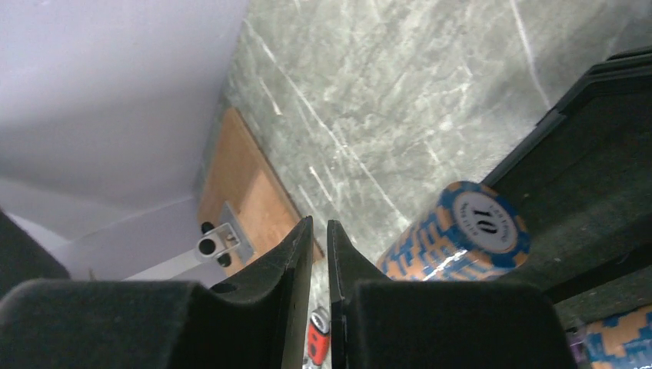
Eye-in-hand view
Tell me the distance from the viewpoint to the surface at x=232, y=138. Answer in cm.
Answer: About 43.9 centimeters.
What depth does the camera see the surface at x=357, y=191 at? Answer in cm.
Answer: About 30.1 centimeters.
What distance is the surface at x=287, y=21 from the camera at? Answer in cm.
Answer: About 28.6 centimeters.
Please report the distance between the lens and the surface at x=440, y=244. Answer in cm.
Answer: About 12.6 centimeters.
